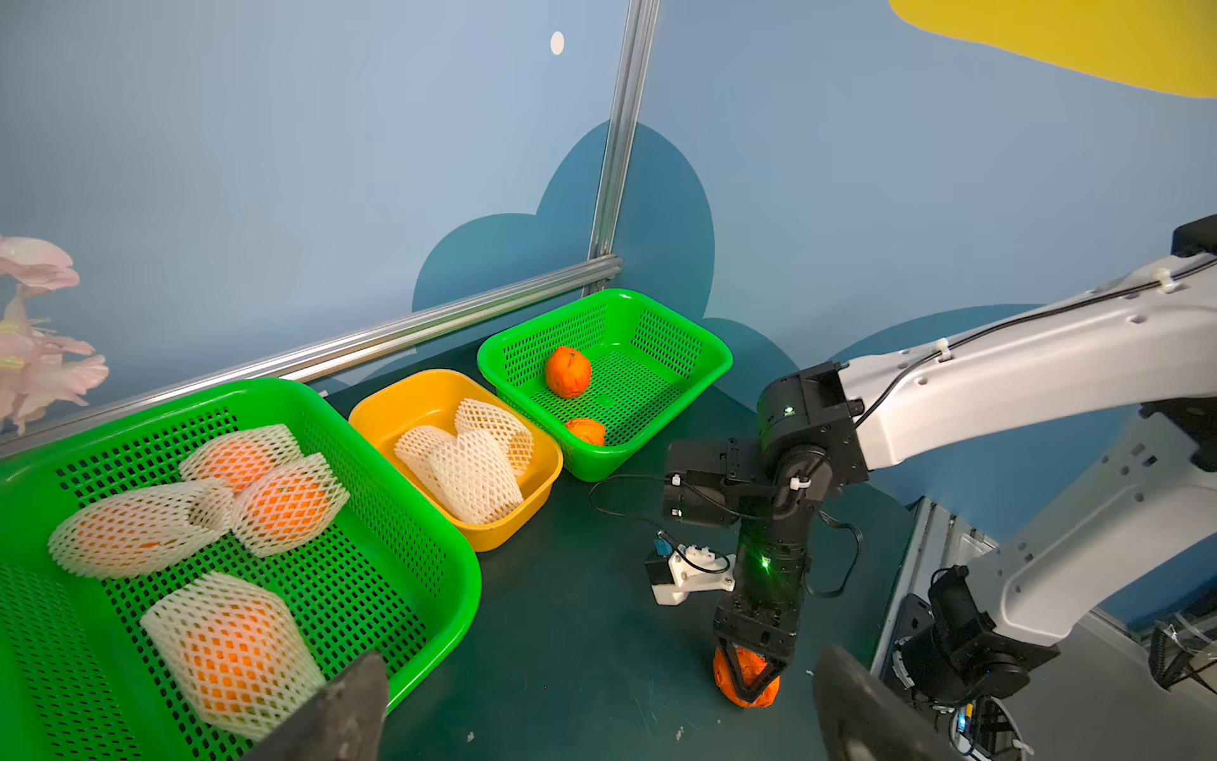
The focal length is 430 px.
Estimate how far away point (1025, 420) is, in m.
0.258
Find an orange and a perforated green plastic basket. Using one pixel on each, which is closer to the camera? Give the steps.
Orange: pixel (568, 368), depth ≈ 63.1 cm
Perforated green plastic basket: pixel (656, 357), depth ≈ 74.9 cm
Compare the depths: 63.1 < 74.9
Answer: orange
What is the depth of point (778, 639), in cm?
35.0
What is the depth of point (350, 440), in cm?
41.9
